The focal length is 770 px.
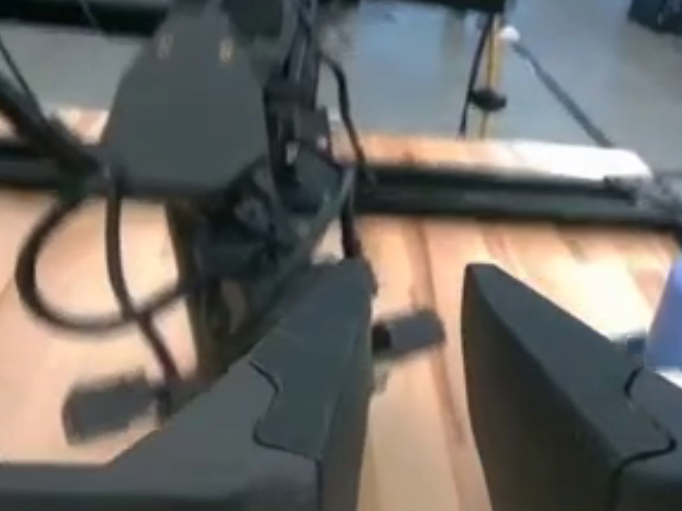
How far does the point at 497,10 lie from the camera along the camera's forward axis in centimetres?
97.0

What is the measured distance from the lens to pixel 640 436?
2.47 inches

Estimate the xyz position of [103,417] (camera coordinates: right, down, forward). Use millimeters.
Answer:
(-95, 65, 315)

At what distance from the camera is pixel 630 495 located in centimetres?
5.8

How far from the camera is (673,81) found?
3996 millimetres

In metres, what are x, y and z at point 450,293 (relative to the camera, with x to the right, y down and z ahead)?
(0.079, 0.027, 0.557)

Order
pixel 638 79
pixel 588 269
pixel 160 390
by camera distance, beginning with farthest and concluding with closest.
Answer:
pixel 638 79, pixel 588 269, pixel 160 390

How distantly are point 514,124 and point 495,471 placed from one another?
3.302 m

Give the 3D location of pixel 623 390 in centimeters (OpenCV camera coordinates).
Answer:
(2.6, 1.2, 7.0)

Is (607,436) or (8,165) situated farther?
(8,165)

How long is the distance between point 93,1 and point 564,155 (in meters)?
0.575

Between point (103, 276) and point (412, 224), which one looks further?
point (412, 224)

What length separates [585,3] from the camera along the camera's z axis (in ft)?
17.228

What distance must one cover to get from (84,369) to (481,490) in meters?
0.232

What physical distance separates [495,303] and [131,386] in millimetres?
258

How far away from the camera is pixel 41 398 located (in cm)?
42.8

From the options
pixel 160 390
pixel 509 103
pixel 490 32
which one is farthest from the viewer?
pixel 509 103

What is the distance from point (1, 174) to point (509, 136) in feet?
8.968

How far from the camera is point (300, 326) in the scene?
85mm

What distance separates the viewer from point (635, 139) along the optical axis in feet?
10.617

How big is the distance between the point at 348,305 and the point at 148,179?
0.207 m

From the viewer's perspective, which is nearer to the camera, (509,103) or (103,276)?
(103,276)

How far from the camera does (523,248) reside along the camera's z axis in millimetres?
622
